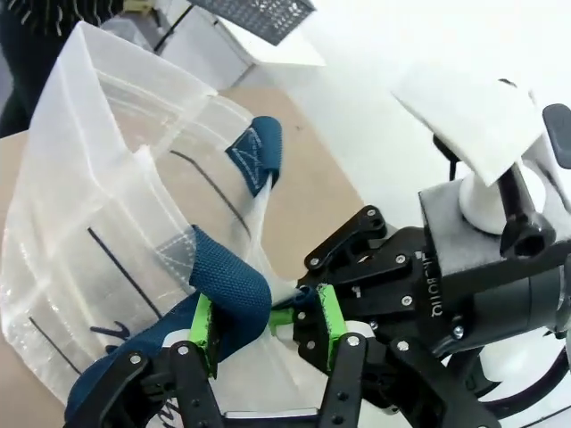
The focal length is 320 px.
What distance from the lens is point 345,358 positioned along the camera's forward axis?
98 millimetres

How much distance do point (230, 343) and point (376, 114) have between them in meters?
1.29

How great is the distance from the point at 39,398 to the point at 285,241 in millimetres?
429

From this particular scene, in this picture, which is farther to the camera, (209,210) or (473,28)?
(473,28)

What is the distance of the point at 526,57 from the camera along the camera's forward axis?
844 mm

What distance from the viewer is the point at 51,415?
20.3 centimetres

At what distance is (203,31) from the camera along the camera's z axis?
1499mm

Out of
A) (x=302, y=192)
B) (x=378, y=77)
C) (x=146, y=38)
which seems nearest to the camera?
(x=302, y=192)

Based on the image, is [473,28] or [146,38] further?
[146,38]

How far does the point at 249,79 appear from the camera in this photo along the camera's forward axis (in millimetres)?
1461

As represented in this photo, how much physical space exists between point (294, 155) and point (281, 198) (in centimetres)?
14.7

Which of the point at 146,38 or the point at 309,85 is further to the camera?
the point at 146,38

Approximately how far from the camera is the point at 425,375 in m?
0.09

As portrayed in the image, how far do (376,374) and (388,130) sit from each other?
1286 mm

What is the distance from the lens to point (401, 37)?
108.1cm

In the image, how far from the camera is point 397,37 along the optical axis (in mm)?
1088

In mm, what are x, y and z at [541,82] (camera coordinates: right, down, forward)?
(920, -547, 846)

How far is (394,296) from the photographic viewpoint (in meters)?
0.15

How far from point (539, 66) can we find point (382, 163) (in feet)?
2.57

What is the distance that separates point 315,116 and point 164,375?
4.620ft

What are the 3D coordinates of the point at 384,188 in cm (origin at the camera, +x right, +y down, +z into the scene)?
(39.7, -17.9, 132.6)

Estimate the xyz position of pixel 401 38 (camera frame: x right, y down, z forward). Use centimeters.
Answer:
(44.0, -76.7, 108.1)

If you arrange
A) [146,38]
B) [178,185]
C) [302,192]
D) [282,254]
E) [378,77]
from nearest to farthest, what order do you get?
[178,185] < [282,254] < [302,192] < [378,77] < [146,38]
